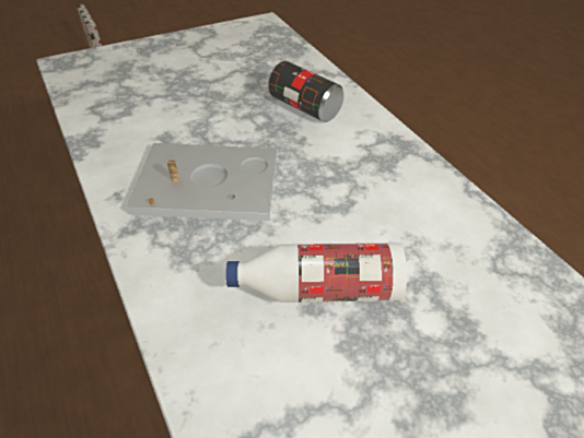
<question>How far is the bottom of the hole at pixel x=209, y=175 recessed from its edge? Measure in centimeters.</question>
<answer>0.7</answer>
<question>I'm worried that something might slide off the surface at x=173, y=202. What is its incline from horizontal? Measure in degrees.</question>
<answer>0</answer>
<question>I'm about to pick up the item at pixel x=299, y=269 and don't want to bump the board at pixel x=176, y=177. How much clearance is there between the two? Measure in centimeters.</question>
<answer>8.5</answer>
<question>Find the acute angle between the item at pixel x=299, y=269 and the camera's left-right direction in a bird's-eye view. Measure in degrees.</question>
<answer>1</answer>
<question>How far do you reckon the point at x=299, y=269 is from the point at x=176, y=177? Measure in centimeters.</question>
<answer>26.2</answer>
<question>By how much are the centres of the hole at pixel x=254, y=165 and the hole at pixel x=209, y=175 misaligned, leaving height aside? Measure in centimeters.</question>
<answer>6.7</answer>
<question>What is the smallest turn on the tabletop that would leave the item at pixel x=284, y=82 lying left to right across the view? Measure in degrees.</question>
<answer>41</answer>
